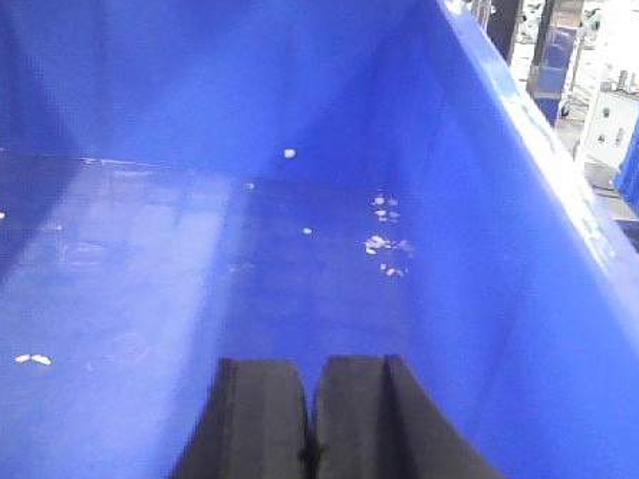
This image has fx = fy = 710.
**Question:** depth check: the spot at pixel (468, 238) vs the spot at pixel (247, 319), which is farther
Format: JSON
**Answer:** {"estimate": "spot at pixel (247, 319)"}

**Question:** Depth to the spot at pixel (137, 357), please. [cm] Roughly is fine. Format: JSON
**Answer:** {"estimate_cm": 39}

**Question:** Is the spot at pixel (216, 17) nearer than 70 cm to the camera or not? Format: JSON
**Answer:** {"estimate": true}

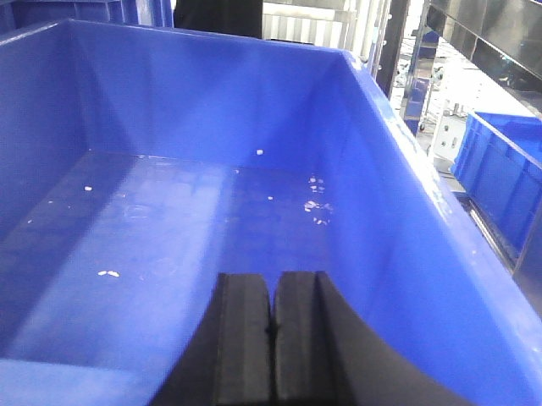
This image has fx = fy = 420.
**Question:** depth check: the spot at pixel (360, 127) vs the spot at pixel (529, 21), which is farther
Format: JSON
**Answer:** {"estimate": "spot at pixel (529, 21)"}

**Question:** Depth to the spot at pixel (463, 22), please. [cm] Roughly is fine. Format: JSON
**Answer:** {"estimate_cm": 71}

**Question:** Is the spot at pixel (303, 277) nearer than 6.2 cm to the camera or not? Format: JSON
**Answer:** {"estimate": false}

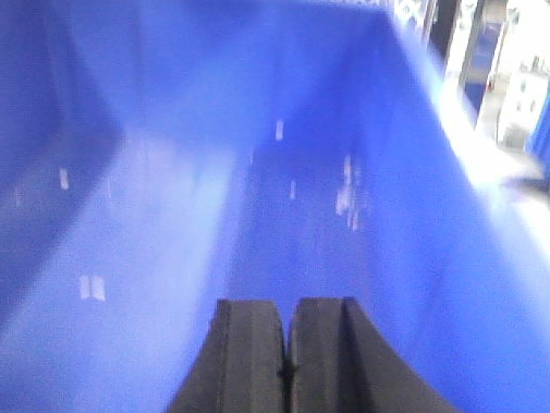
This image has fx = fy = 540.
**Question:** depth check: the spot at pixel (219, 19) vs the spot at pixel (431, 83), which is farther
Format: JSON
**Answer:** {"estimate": "spot at pixel (219, 19)"}

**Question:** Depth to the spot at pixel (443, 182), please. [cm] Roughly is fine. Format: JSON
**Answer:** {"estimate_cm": 28}

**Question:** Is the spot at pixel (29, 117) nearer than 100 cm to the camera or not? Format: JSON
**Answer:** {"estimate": true}

